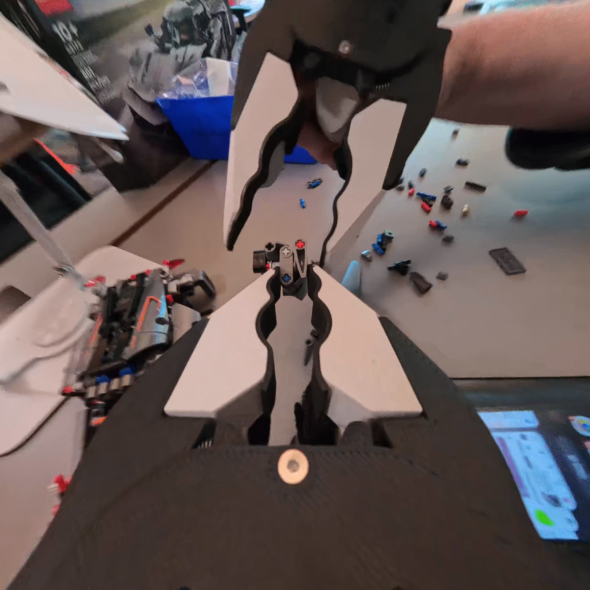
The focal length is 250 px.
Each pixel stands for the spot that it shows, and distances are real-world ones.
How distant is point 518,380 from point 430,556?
0.611 ft

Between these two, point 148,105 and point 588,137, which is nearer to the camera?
point 588,137

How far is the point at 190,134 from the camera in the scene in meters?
0.45

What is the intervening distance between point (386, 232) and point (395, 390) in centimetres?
24.4

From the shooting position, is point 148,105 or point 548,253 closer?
point 548,253

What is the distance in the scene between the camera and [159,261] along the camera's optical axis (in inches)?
13.00

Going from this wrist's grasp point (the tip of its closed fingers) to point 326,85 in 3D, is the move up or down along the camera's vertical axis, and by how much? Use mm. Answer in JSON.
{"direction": "up", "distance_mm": 106}

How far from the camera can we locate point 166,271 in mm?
238

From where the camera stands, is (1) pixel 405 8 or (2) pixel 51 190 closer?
(1) pixel 405 8

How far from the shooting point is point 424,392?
0.221 ft

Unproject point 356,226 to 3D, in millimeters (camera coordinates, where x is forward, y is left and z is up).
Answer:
(140, -35, 39)

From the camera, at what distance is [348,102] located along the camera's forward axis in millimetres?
142

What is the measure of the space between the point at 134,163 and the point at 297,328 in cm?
42.5

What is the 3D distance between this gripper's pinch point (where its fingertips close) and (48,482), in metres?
0.26

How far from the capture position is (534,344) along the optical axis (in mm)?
191

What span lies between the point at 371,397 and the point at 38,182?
1273 mm

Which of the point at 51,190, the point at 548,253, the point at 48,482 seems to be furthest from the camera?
the point at 51,190

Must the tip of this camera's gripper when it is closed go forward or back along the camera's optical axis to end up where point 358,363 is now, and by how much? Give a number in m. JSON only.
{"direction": "back", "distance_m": 0.076}

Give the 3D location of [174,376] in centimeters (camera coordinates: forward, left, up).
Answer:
(7.2, 3.5, -2.4)

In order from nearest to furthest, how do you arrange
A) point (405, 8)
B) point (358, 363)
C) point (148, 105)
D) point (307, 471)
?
point (307, 471) → point (358, 363) → point (405, 8) → point (148, 105)

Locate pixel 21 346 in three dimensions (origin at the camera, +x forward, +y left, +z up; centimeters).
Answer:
(27.6, 30.5, -5.7)

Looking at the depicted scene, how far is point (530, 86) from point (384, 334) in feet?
0.75

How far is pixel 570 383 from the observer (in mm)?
163

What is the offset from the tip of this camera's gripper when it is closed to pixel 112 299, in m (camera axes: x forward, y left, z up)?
(0.066, 0.160, -0.020)

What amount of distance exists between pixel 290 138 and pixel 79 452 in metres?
0.28

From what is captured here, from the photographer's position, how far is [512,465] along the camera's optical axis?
0.14 meters

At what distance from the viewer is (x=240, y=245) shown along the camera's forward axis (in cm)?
32.0
